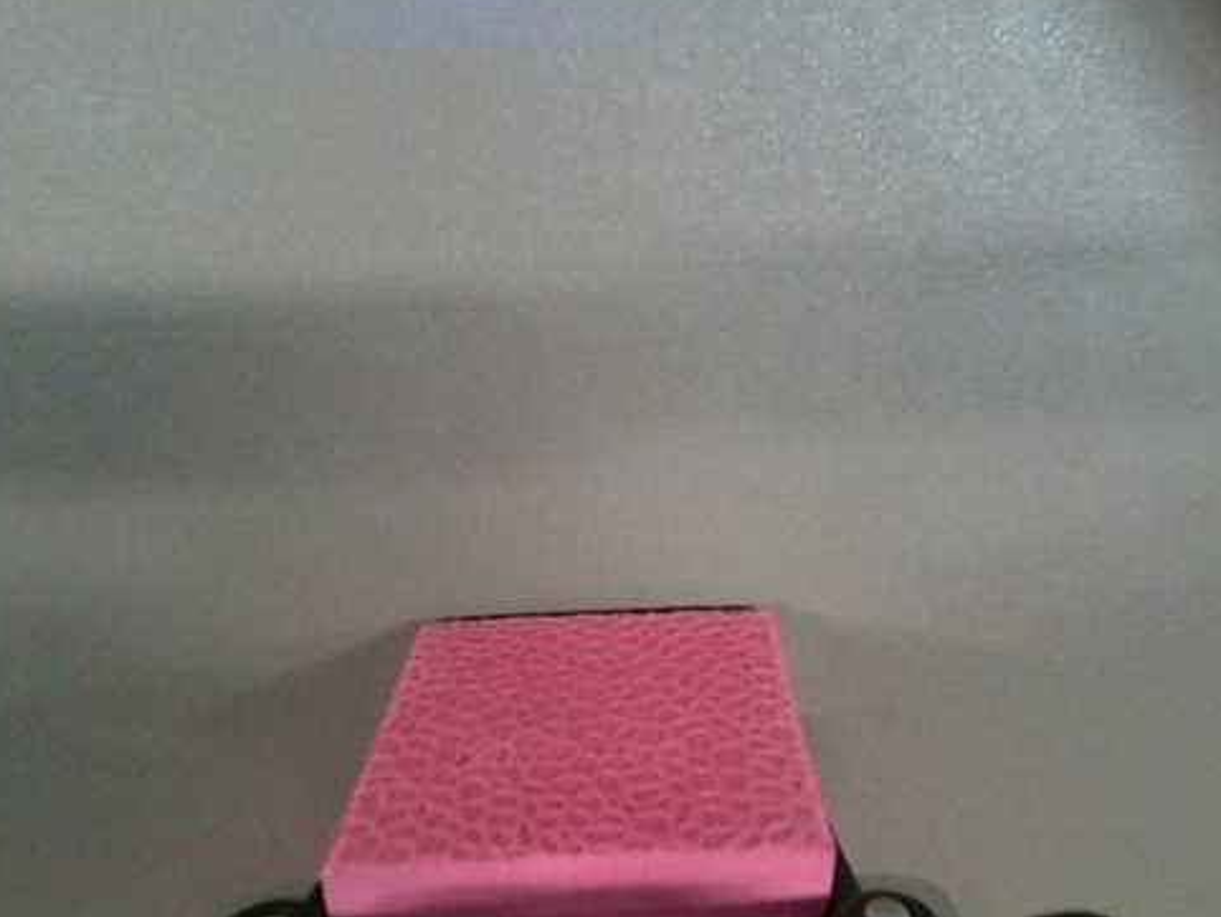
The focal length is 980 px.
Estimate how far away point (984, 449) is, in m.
0.169
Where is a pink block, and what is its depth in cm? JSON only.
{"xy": [576, 870], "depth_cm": 11.0}
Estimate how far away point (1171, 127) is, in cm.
15.8
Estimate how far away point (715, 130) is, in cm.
15.3
